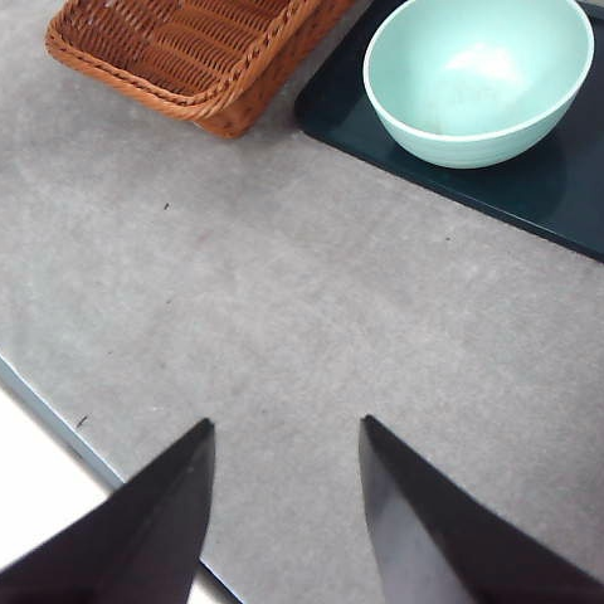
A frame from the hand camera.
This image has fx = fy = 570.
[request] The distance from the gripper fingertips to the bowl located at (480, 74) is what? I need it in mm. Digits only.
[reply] 324
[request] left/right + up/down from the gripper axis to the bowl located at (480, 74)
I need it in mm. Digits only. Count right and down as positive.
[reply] (125, -75)
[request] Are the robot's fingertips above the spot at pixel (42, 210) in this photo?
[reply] no
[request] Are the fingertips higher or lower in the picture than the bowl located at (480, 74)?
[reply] lower
